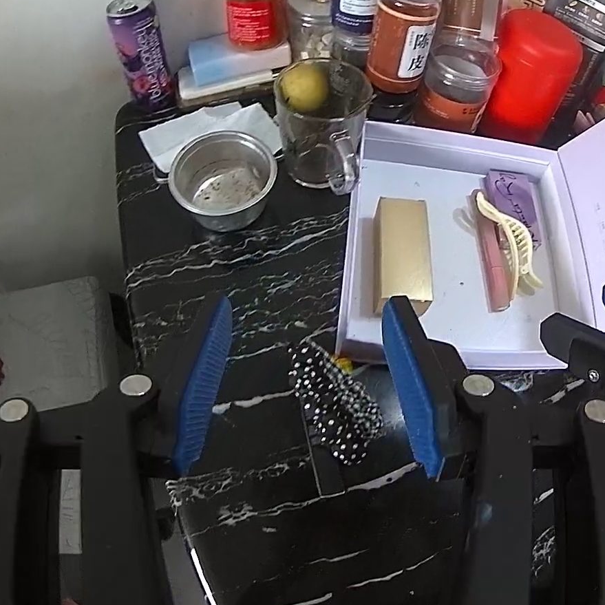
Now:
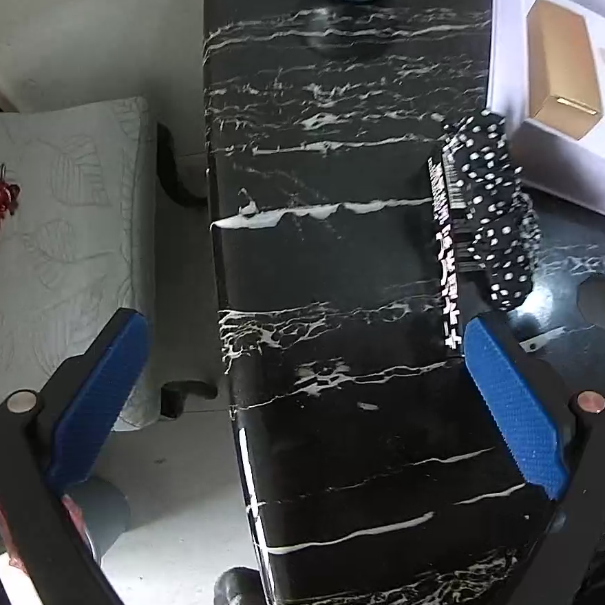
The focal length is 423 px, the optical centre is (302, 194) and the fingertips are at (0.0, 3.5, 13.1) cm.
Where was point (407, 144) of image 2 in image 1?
[276, 351]
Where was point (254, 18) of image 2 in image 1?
[157, 256]
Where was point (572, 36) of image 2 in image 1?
[410, 227]
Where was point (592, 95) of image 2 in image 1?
[427, 282]
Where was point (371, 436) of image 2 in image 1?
[275, 548]
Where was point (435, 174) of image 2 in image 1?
[292, 377]
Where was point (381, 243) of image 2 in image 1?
[264, 425]
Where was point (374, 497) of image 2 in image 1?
[287, 587]
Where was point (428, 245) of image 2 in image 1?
[296, 422]
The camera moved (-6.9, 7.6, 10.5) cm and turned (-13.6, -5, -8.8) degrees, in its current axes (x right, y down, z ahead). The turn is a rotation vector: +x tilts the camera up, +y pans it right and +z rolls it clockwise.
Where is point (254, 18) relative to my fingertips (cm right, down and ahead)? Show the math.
Same point in image 1: (157, 256)
Lens distortion: too large to triangulate
Estimated depth ≈ 29.0 cm
Right of the camera ≈ -3.5 cm
Down from the camera ≈ -12.9 cm
Offset = (right, down, depth) - fingertips = (-3.5, -12.9, 29.0) - (0.0, 3.5, 13.1) = (-3.5, -16.4, 15.9) cm
Between the fingers? no
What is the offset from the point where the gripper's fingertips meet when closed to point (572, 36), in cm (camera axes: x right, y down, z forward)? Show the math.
Same point in image 1: (410, 227)
Lens distortion: too large to triangulate
Estimated depth ≈ 24.4 cm
Right of the camera ≈ 19.4 cm
Down from the camera ≈ -11.3 cm
Offset = (right, down, depth) - fingertips = (19.4, -11.3, 24.4) - (0.0, 3.5, 13.1) = (19.4, -14.8, 11.3) cm
Between the fingers? no
